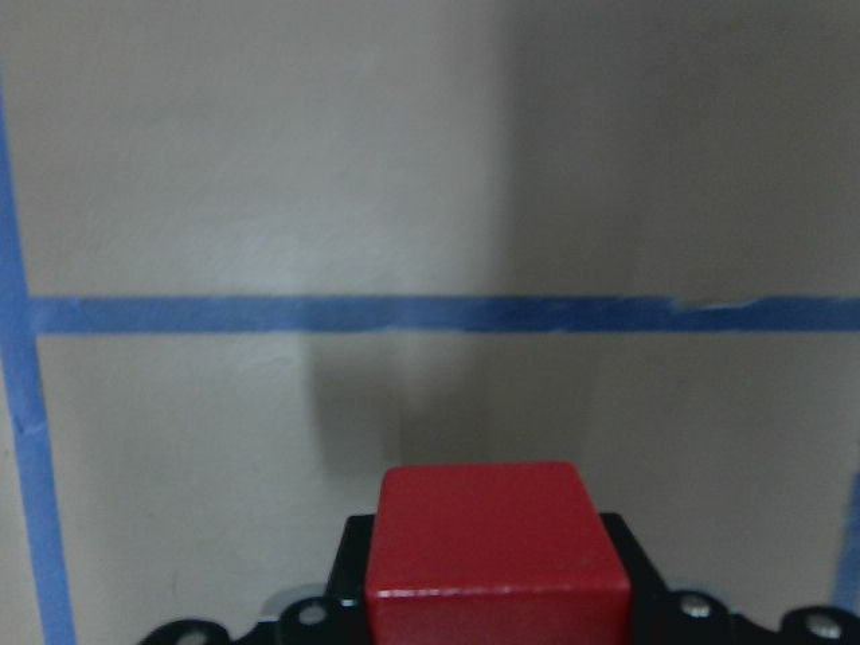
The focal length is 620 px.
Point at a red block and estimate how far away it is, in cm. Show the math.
Location: (493, 554)
Edge pixels: (370, 553), (616, 553)
Apparent span = 616 − 370 = 246 px
True span ≈ 4.7 cm
Depth = focal length × true span / apparent span = 620 × 4.7 / 246 = 11.8 cm
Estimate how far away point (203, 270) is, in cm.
16.2
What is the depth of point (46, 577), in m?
0.183
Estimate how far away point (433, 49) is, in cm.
14.9
